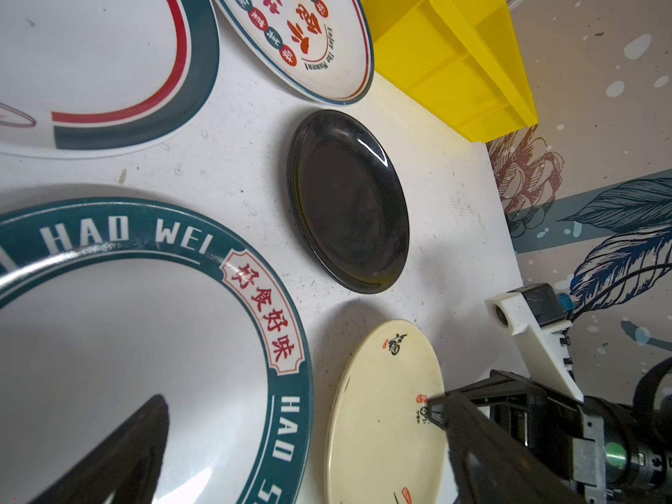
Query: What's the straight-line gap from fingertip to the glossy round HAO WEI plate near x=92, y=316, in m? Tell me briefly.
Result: 0.10 m in a straight line.
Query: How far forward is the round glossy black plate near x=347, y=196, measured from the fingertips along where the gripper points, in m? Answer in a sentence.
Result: I'd say 0.18 m.
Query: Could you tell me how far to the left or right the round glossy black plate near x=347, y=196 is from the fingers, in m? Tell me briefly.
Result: Maybe 0.04 m to the right.
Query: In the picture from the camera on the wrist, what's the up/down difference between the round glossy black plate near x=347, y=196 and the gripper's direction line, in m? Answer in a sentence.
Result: Shift 0.01 m up to line up.
